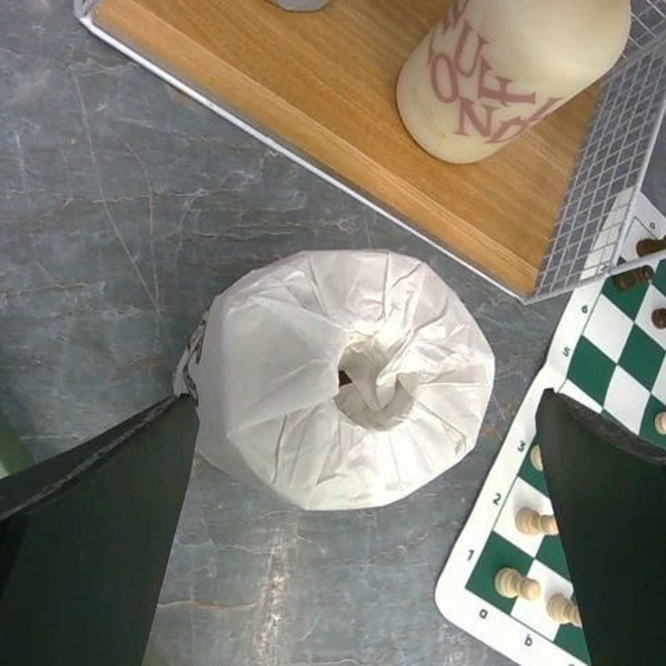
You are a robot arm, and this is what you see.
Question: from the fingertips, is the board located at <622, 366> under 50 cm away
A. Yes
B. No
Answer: A

